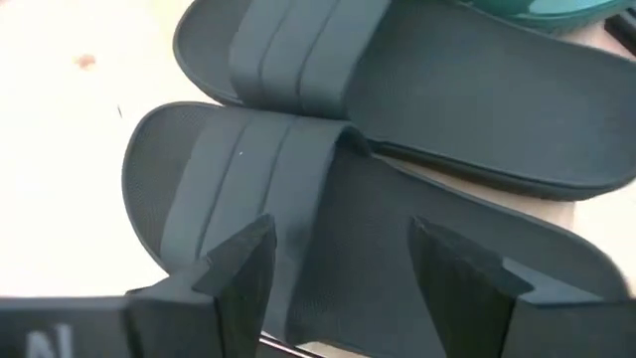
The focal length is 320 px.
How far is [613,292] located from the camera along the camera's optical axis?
0.443 feet

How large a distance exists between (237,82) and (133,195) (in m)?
0.075

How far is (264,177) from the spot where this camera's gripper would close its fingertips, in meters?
0.040

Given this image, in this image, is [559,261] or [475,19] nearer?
[559,261]

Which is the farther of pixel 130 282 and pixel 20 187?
pixel 20 187

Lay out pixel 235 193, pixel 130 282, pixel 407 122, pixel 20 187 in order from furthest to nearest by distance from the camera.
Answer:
pixel 20 187, pixel 130 282, pixel 407 122, pixel 235 193

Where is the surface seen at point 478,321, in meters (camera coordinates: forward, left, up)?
(0.069, -0.035, -0.031)

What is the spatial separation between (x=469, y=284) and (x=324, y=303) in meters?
0.078

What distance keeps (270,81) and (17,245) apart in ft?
1.356

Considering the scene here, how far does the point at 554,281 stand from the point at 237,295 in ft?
0.205

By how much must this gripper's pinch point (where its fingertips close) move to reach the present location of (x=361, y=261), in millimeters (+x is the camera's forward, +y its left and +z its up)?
(33, -9, -18)

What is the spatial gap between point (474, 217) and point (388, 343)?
66 mm

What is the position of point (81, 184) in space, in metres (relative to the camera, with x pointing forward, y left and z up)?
(0.371, 0.275, -0.006)

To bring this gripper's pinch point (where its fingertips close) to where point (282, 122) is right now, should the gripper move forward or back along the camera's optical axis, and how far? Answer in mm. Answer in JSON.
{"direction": "forward", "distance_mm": 25}

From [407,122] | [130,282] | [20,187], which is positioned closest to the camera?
[407,122]

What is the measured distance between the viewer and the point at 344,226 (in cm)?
14.5

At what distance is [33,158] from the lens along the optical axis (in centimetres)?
39.1

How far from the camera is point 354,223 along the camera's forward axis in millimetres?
145

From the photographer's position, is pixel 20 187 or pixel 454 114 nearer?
pixel 454 114

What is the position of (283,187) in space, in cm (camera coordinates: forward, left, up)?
(12.3, 1.3, -0.3)

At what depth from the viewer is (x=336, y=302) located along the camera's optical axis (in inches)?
5.41

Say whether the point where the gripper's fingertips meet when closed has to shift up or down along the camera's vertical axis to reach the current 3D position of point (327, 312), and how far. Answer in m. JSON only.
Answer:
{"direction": "down", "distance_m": 0.038}

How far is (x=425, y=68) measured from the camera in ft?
0.505

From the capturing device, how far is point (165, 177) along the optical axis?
15.8cm

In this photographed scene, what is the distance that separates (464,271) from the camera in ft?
0.238

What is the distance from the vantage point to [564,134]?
137mm

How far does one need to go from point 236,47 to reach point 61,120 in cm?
37.3
